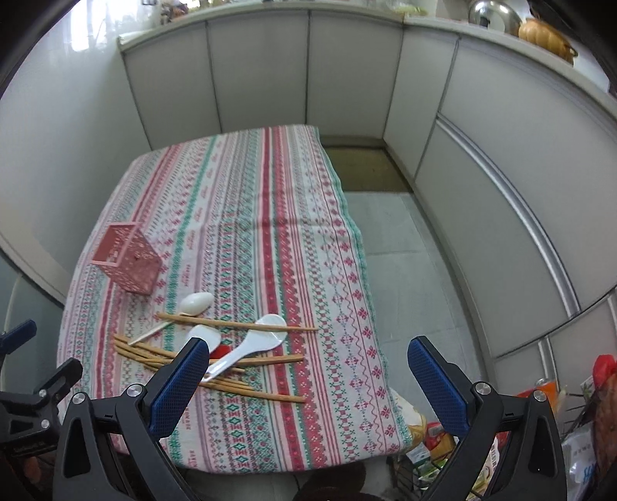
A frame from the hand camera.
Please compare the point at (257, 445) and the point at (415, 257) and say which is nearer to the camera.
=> The point at (257, 445).
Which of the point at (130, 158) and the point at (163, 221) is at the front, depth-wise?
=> The point at (163, 221).
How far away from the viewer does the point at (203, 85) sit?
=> 710 millimetres.
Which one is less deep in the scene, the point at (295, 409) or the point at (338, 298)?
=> The point at (295, 409).
